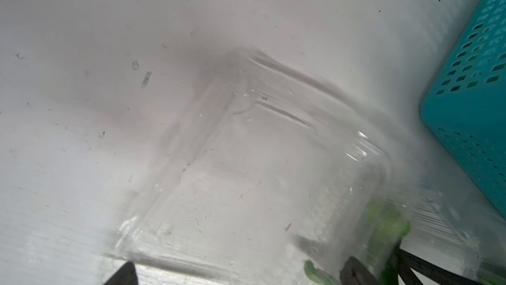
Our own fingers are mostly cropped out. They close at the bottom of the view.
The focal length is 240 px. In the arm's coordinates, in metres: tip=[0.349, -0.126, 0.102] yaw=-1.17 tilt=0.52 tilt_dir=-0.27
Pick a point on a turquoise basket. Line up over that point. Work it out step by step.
Turquoise basket: pixel (499, 102)
Going straight down, the gripper lands at: (197, 202)
Offset right in the image ≈ 0.204 m
Offset up in the image ≈ 0.068 m
Image right, in the arm's axes = (cos(yaw), sin(yaw)) = (cos(-1.17), sin(-1.17)) = (0.390, -0.921)
Image up, in the arm's axes = (-sin(yaw), cos(yaw)) = (0.921, 0.390)
Move = offset right * image right + offset up * image up = 0.204 * (0.390, -0.921) + 0.068 * (0.921, 0.390) = (0.142, -0.161) m
Target = tip + move = (0.349, -0.126) + (0.142, -0.161) = (0.491, -0.287) m
Distance to move = sqrt(0.142^2 + (-0.161)^2) = 0.215 m
Lined up to begin with (within 0.02 m)? 0.215 >= 0.02, so no
